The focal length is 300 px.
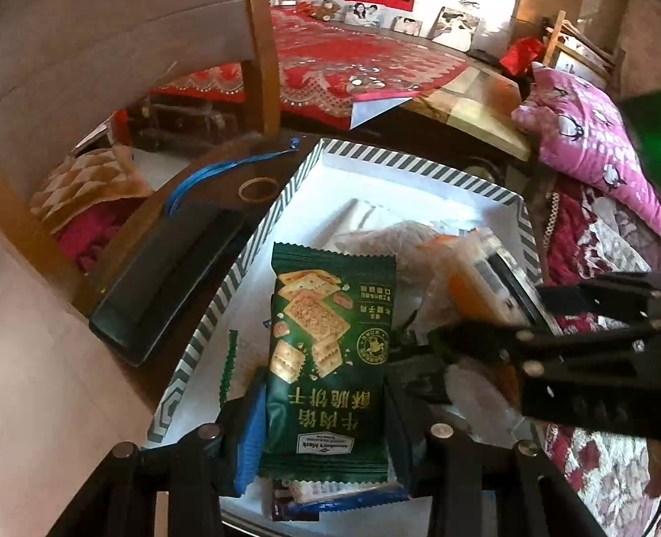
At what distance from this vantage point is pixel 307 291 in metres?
0.115

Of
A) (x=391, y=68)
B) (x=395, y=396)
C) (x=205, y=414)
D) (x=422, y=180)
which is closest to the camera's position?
(x=395, y=396)

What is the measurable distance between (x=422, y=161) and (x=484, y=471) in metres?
0.287

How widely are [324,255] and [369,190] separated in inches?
7.65

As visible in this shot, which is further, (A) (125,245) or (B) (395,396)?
(A) (125,245)

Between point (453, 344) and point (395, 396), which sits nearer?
point (395, 396)

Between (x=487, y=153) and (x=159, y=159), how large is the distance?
3.936 ft

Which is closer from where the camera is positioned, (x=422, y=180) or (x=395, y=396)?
(x=395, y=396)

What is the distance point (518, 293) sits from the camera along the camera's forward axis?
13.8 centimetres

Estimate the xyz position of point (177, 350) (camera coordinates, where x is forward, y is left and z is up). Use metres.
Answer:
(0.187, 0.109, -0.056)

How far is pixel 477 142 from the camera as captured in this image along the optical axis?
18.59 inches

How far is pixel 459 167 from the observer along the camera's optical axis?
0.546 metres

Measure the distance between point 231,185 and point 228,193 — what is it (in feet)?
0.050

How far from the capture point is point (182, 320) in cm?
20.1

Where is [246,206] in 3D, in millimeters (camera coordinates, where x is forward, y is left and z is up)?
(280, 82, 62)

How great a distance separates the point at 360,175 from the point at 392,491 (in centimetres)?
28.8

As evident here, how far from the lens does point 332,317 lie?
11.2 cm

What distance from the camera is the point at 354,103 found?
473 mm

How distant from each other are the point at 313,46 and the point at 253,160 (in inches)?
26.63

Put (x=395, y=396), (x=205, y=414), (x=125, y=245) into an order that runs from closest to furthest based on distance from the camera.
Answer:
(x=395, y=396) → (x=205, y=414) → (x=125, y=245)

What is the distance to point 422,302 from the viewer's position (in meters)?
0.155

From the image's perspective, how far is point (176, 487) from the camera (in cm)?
4.7

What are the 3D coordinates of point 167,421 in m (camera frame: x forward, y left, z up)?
(0.135, 0.094, -0.086)
